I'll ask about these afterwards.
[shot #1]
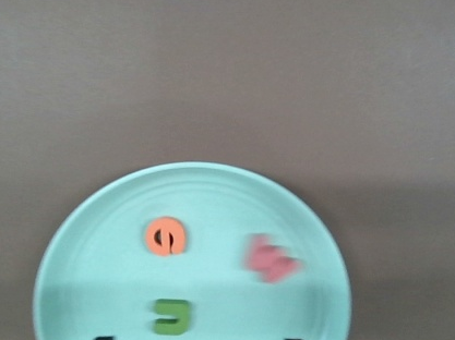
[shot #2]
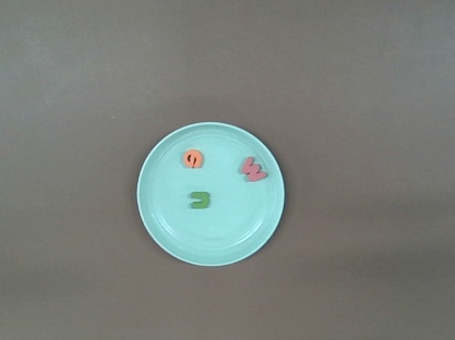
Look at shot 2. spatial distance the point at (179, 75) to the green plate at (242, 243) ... 0.246 meters.
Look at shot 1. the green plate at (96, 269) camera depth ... 0.273 meters.
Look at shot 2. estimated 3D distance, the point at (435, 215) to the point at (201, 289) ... 0.354 meters.
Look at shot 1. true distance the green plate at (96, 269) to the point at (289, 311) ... 0.132 meters.
